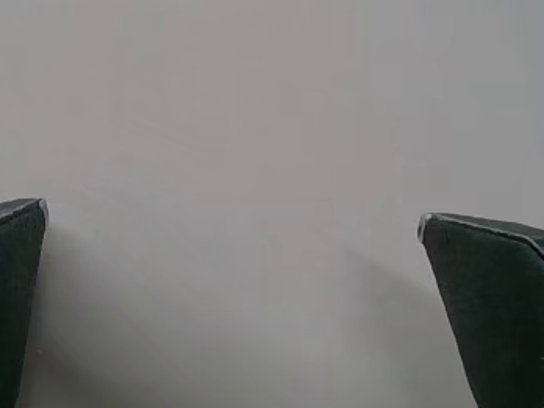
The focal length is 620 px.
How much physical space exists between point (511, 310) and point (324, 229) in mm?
48

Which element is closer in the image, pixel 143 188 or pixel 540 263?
pixel 540 263

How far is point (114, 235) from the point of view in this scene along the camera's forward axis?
0.106 m

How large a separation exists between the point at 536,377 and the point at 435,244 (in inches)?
1.11

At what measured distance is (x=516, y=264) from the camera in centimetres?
8.0

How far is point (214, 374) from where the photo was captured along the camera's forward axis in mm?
98

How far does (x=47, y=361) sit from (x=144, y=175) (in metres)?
0.040

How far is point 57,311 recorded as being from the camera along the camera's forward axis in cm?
9.4

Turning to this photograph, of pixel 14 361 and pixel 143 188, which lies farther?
pixel 143 188

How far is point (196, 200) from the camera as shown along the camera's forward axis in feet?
0.384

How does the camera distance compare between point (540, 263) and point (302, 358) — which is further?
point (302, 358)

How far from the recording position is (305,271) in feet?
0.381

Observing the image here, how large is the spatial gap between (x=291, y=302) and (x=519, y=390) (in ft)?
0.136

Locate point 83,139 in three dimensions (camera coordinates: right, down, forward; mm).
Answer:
(-36, -12, 116)

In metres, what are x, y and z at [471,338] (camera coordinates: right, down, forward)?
(0.028, 0.019, 0.091)

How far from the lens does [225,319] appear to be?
10.5cm

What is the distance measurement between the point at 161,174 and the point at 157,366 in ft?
0.126

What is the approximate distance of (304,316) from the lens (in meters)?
0.110

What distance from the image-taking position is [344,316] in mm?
113

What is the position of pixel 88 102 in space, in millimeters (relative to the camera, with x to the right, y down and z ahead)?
(-37, -21, 122)
